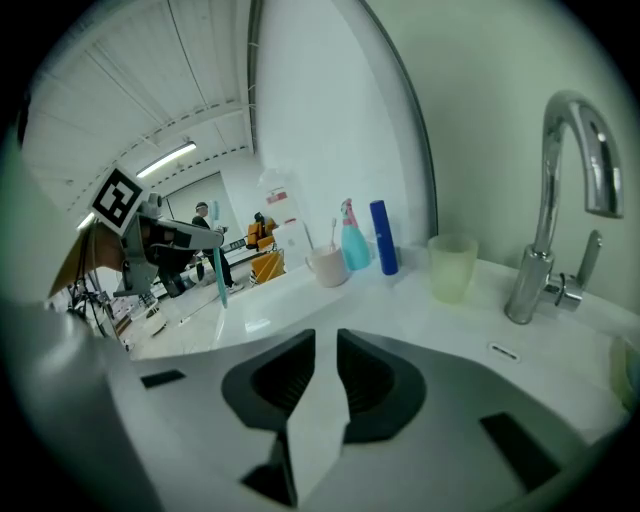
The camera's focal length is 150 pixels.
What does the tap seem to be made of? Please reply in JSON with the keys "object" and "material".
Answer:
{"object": "tap", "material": "shiny chrome-like metal"}
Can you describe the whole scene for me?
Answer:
A gripper with dark fingers reaches over a white sink area with a silver tap, a pale translucent cup, a pinkish mug, a spray bottle and a blue tube-shaped item. A mirror behind them reflects a robot arm carrying a black-and-white square marker, along with a person standing in a bright room with a white ceiling.
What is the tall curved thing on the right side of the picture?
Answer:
It is a silver faucet with a curved spout.
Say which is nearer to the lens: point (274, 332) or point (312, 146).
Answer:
point (274, 332)
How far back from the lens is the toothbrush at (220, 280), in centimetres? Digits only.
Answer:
23.3
